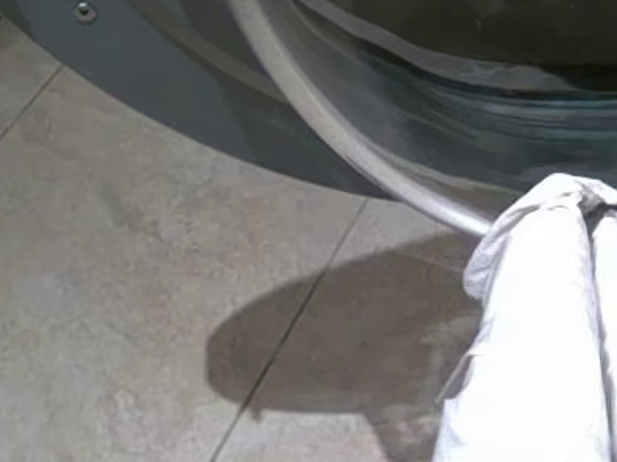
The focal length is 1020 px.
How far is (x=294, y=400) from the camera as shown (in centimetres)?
80.3

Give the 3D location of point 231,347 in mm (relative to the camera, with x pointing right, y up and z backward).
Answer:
(-59, -95, -838)

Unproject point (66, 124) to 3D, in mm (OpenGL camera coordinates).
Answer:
(-216, 96, -995)

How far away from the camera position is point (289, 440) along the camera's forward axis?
785mm

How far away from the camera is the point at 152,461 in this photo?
79.1 centimetres

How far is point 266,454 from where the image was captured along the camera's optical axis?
781mm

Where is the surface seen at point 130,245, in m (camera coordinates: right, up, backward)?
(-0.147, -0.015, -0.909)

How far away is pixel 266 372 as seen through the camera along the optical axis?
0.821m

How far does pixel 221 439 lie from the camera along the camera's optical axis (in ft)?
2.601

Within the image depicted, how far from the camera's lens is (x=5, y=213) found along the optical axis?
0.946 meters

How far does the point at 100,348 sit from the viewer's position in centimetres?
85.3

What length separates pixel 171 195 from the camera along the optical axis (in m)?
0.933
